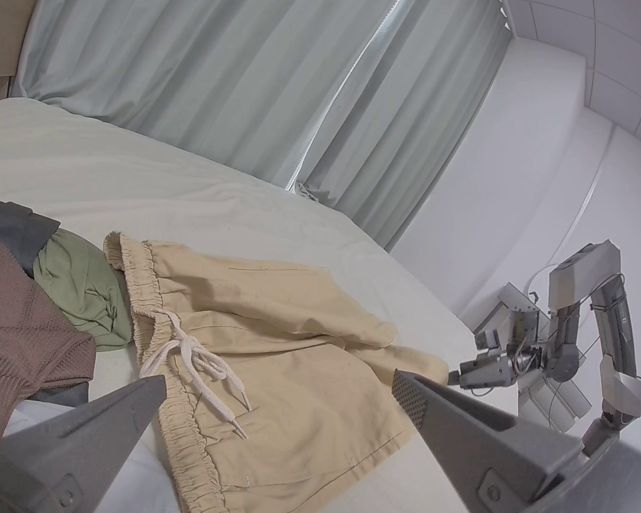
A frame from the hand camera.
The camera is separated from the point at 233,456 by 146 millimeters.
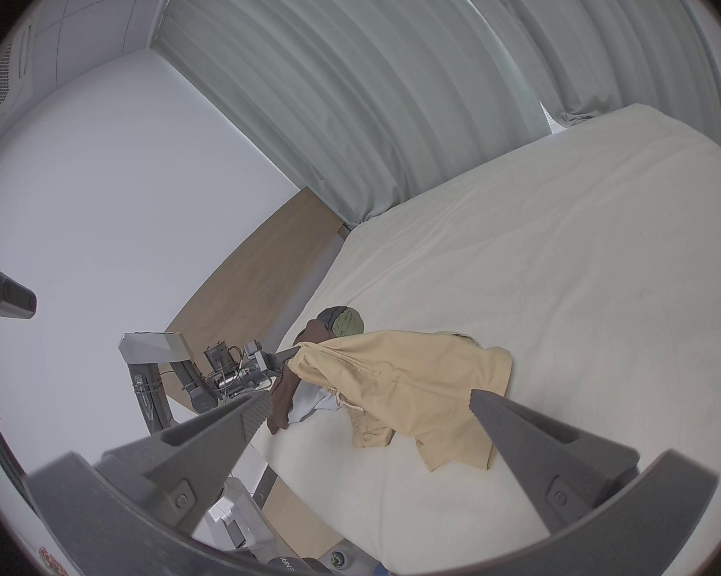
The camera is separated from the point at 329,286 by 1141 millimeters.
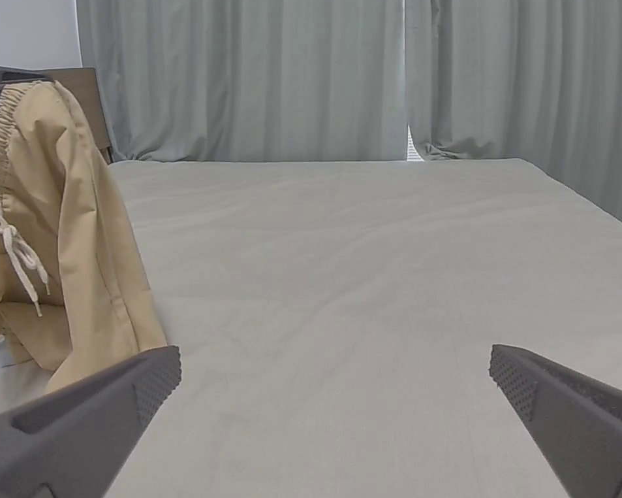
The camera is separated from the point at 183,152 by 1485 millimeters.
